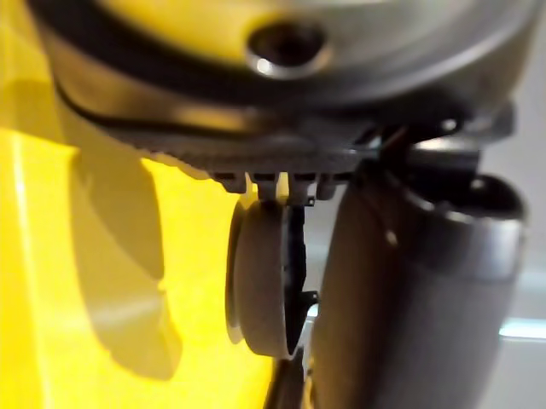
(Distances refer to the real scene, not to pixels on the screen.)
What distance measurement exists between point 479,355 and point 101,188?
0.358 feet

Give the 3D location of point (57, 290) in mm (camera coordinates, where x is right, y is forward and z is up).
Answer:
(-61, 68, -19)

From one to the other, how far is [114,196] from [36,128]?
1.24 inches

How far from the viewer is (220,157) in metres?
0.070

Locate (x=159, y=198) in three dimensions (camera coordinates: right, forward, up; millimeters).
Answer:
(-54, 112, 9)

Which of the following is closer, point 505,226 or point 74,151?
point 505,226

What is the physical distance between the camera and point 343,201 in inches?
2.51

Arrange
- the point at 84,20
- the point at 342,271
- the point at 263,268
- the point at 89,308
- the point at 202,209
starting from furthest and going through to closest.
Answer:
the point at 263,268, the point at 202,209, the point at 89,308, the point at 342,271, the point at 84,20

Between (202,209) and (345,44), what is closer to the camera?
(345,44)

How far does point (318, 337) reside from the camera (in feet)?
0.237

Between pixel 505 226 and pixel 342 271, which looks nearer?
pixel 505 226

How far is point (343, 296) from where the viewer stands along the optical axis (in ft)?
0.202

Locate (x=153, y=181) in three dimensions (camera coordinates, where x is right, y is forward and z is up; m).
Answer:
(-0.055, 0.107, 0.016)

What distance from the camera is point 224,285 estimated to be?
17.9cm

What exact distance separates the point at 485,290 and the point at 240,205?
163 mm

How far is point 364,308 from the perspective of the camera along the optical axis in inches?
2.17

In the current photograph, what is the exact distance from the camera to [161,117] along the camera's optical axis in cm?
5.2

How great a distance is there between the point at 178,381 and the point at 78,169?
0.381ft

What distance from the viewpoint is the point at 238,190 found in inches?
4.74

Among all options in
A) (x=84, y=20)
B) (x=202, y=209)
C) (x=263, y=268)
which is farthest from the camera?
(x=263, y=268)

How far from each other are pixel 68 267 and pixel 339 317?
0.076 meters

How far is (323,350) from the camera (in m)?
0.070
